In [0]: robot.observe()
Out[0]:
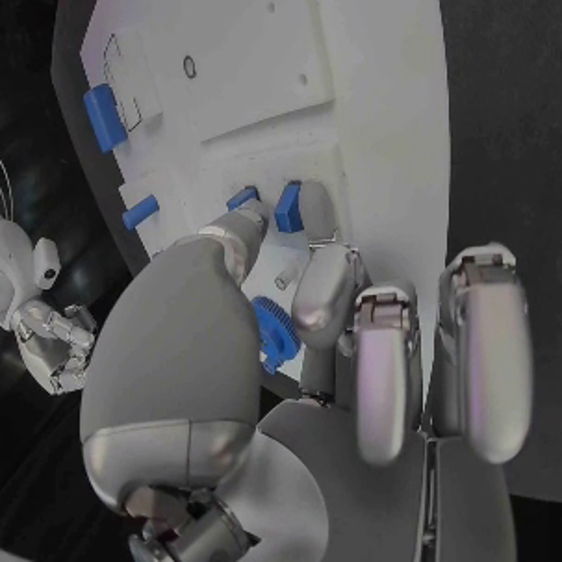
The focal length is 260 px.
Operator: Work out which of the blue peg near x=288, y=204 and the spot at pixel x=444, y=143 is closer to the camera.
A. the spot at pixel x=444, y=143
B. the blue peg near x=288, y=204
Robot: A
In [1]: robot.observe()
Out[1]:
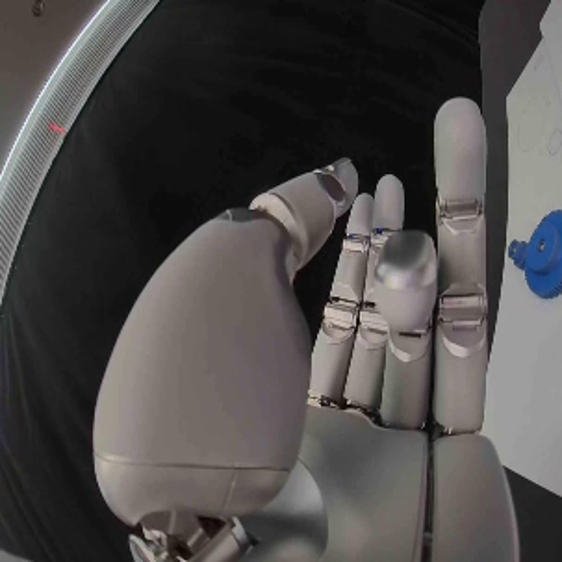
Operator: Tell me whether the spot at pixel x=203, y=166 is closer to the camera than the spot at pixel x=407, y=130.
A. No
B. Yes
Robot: A
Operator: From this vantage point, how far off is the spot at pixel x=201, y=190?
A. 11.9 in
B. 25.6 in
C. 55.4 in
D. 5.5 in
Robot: B
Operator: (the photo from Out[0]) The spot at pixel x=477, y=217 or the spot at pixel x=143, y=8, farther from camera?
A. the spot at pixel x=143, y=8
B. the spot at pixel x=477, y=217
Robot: A
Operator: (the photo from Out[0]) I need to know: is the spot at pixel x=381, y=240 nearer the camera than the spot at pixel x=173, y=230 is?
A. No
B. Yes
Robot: B
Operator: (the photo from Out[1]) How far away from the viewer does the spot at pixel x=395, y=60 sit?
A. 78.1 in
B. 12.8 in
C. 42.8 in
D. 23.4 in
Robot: D
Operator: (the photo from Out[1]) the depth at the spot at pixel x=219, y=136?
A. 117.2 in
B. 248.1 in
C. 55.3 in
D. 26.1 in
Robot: D
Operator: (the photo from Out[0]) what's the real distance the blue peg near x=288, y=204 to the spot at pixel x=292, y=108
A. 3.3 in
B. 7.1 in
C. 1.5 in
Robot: C
